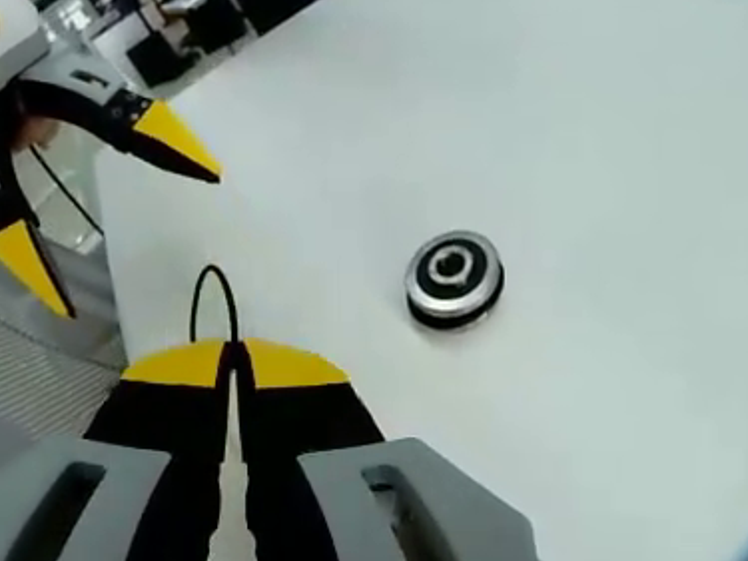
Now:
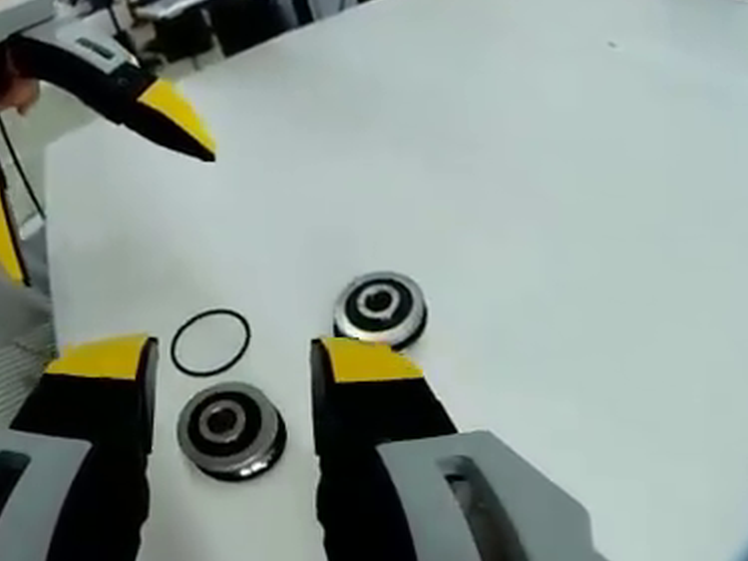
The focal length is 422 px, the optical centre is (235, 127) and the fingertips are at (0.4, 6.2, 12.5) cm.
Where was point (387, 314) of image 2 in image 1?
[462, 278]
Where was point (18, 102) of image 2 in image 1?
[37, 139]
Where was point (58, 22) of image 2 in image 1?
[55, 57]
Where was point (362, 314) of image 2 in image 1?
[434, 282]
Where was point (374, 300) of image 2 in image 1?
[445, 265]
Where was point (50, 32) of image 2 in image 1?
[47, 69]
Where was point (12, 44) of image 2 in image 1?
[17, 87]
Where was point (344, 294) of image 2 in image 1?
[413, 263]
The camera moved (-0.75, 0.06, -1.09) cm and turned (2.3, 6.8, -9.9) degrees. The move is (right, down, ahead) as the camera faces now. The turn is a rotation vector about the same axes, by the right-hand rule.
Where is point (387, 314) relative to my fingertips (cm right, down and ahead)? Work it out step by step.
In image 1: (462, 278)
Lens distortion: too large to triangulate
Depth ≈ 15.9 cm
Right of the camera ≈ 6.5 cm
Down from the camera ≈ 8.0 cm
From the fingertips = (right, down, depth) - fingertips = (6.5, 8.0, 15.9) - (0.4, 6.2, 12.5) = (6.1, 1.8, 3.4) cm
Between the fingers? no
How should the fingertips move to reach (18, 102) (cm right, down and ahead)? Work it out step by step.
In image 1: (37, 139)
Lens distortion: too large to triangulate
Depth ≈ 24.5 cm
Right of the camera ≈ -13.9 cm
Down from the camera ≈ -1.6 cm
From the fingertips = (right, down, depth) - fingertips = (-13.9, -1.6, 24.5) - (0.4, 6.2, 12.5) = (-14.3, -7.8, 12.0) cm
Between the fingers? no
